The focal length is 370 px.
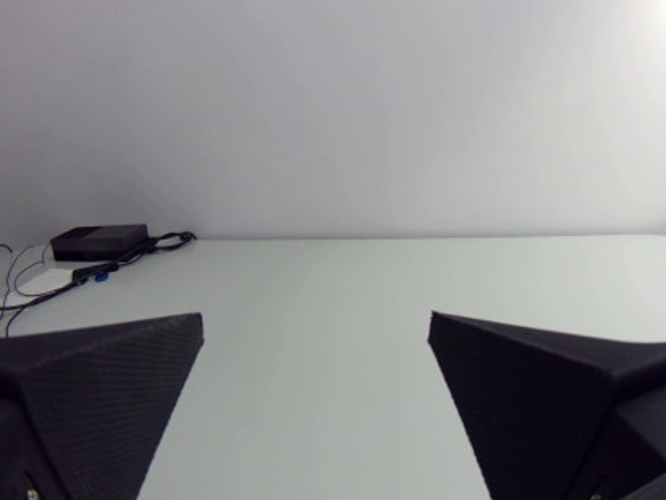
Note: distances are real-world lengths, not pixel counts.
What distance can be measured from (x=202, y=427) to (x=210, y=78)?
27.55 inches

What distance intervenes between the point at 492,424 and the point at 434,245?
0.706 metres

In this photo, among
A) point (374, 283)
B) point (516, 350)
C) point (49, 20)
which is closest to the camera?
point (516, 350)

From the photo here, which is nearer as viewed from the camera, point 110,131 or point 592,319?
point 592,319

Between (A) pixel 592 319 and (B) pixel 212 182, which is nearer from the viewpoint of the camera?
(A) pixel 592 319

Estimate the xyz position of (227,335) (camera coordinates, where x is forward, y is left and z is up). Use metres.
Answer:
(0.455, 0.136, -0.112)

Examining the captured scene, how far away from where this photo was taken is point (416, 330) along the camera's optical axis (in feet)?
1.480

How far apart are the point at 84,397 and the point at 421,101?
76.5cm

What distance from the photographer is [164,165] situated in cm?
79.6

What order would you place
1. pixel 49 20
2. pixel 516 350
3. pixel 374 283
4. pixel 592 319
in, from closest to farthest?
pixel 516 350 → pixel 592 319 → pixel 374 283 → pixel 49 20

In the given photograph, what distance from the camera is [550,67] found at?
63.9cm

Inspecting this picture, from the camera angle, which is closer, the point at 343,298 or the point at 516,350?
the point at 516,350

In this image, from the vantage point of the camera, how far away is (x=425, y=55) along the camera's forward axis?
2.182 ft

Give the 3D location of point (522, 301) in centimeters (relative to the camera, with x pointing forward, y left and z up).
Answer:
(49.3, -28.3, -8.0)

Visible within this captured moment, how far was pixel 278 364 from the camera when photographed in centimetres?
39.6

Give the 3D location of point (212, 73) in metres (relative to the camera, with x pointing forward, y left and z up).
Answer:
(0.710, 0.262, 0.385)

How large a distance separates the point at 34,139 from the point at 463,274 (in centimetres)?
118.1

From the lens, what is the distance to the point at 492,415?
0.076m

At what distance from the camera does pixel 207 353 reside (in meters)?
0.415

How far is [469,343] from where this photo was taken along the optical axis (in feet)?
0.288

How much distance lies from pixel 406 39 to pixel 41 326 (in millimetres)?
861

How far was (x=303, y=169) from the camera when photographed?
30.53 inches

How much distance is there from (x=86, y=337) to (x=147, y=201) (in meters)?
0.888
